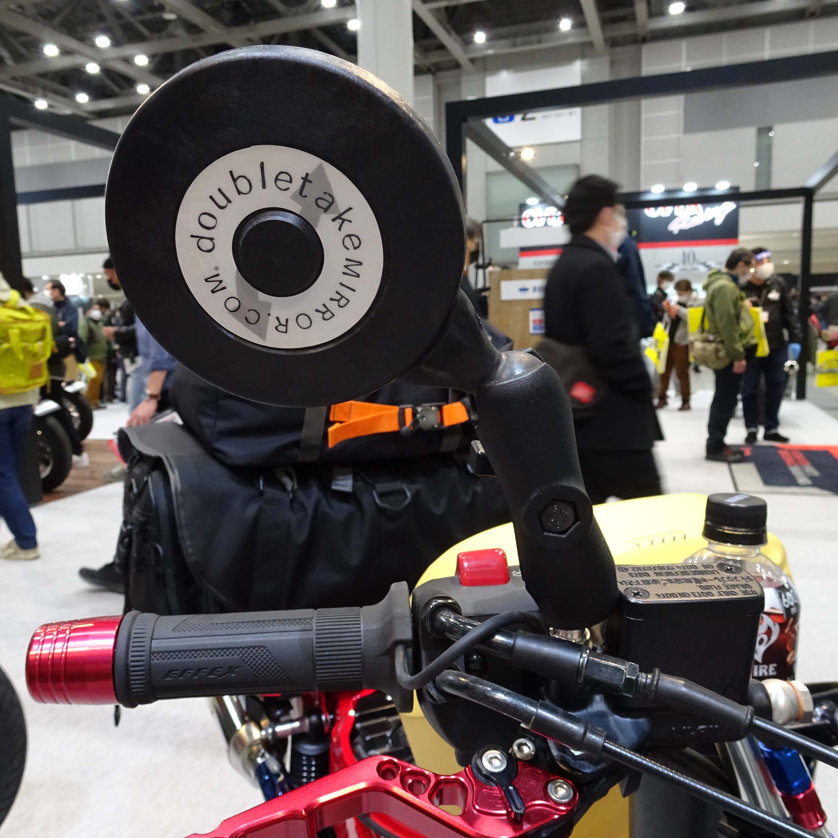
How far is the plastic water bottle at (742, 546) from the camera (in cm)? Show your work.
Edges: (712, 493), (777, 678)
Physical span ≈ 17.8 cm
Span in the image = √((777 − 712)² + (678 − 493)²) = 196 px
Focal length ≈ 730 px
Distance = focal length × physical span ÷ span in the image = 730 × 17.8 ÷ 196 = 66.3 cm
